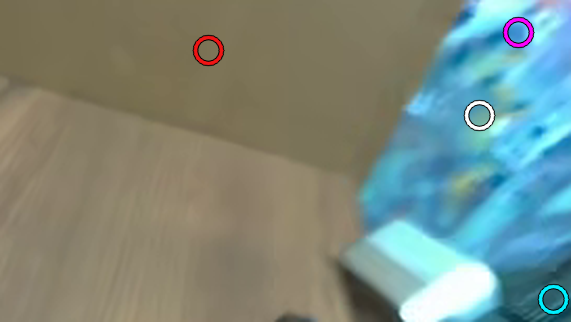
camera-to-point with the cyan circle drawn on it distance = 0.160 meters
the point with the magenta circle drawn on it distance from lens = 0.767 meters
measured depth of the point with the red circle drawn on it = 0.760 meters
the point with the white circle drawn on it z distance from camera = 0.831 meters
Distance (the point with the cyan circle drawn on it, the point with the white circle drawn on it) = 0.698 meters
